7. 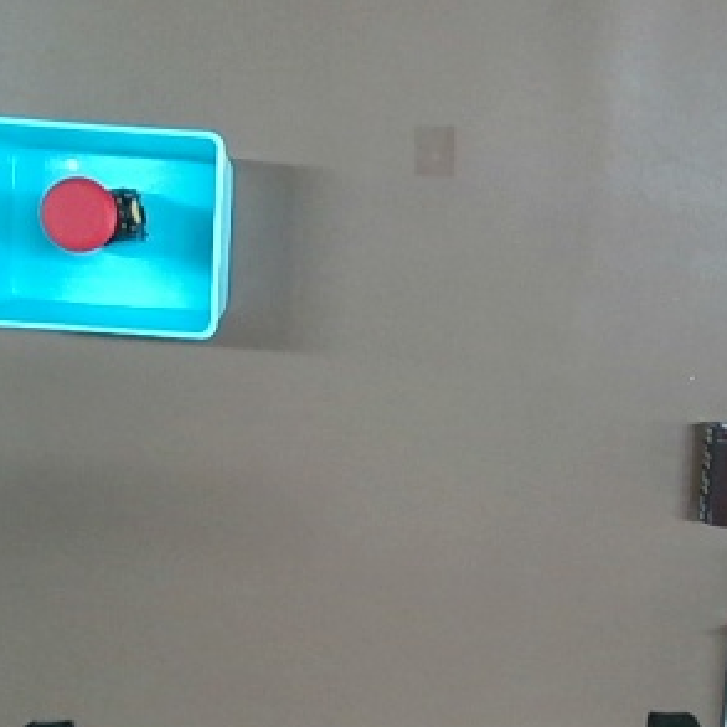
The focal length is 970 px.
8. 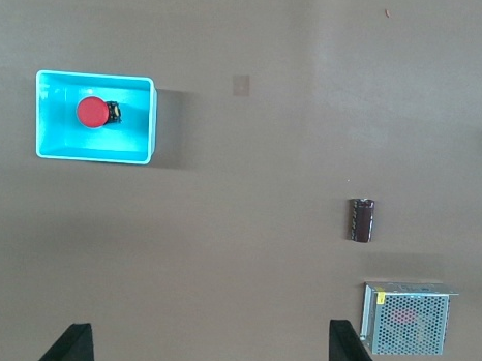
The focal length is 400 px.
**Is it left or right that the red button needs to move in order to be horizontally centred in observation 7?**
right

